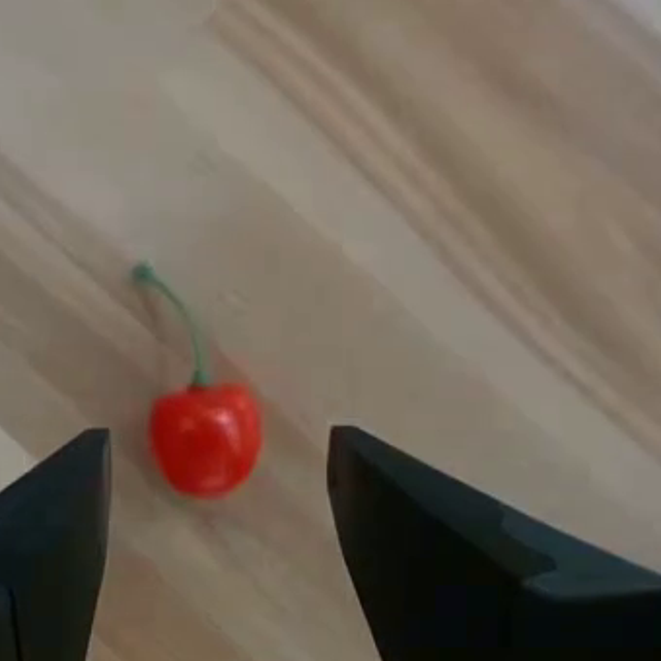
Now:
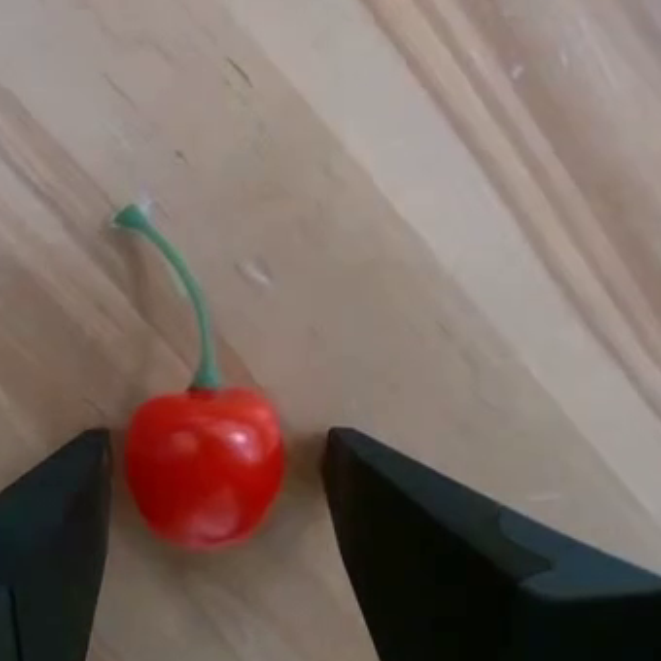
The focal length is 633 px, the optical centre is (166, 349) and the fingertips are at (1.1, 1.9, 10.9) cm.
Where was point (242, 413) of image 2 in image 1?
[227, 400]
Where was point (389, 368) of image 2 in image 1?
[346, 361]
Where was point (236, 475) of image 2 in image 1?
[225, 444]
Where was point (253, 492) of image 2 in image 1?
[239, 456]
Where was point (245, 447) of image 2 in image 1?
[230, 425]
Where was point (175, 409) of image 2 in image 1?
[179, 402]
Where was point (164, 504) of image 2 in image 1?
[178, 470]
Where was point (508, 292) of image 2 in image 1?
[432, 298]
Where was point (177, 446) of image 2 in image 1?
[183, 427]
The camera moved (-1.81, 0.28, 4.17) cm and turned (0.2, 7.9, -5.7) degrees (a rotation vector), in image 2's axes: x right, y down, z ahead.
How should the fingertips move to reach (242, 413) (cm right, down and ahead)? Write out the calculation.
Match in image 1: (227, 400)
Lens distortion: small
Corrected for the turn = (227, 400) rotated by (-0.2, -7.9, 5.7) degrees = (134, 404)
Disparity in x = 134 − 242 = -108 px
Pixels from centre = 134 − 166 = -32 px
Depth = (focal length × move right − pixels from centre × move ahead) / disparity = (633 × (-1.81) − (-32) × 4.17) / (-108) = (-1145.73 − (-133.44)) / (-108) = -1012.29 / (-108) = 9.4 cm
Right of the camera = (x − centre x) × depth / focal length = (242 − 166) × 9.4 / 633 = 1.1 cm
Down from the camera = (y − centre y) × depth / focal length = (413 − 349) × 9.4 / 633 = 1.0 cm
Offset = (right, down, depth) − fingertips = (1.1, 1.0, 9.4) − (1.1, 1.9, 10.9) = (0.0, -0.9, -1.5) cm
If I closed now, would that point be between the fingertips? maybe
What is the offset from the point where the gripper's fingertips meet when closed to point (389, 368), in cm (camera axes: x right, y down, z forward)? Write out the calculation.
Match in image 1: (346, 361)
Lens distortion: small
Corrected for the turn = (346, 361) rotated by (-0.2, -7.9, 5.7) degrees = (253, 376)
Disparity in x = 253 − 389 = -136 px
Pixels from centre = 253 − 166 = 87 px
Depth = (focal length × move right − pixels from centre × move ahead) / disparity = (633 × (-1.81) − 87 × 4.17) / (-136) = (-1145.73 − 362.79) / (-136) = -1508.52 / (-136) = 11.1 cm
Right of the camera = (x − centre x) × depth / focal length = (389 − 166) × 11.1 / 633 = 3.9 cm
Down from the camera = (y − centre y) × depth / focal length = (368 − 349) × 11.1 / 633 = 0.3 cm
Offset = (right, down, depth) − fingertips = (3.9, 0.3, 11.1) − (1.1, 1.9, 10.9) = (2.8, -1.6, 0.2) cm
If I closed now, would that point be between the fingertips? maybe
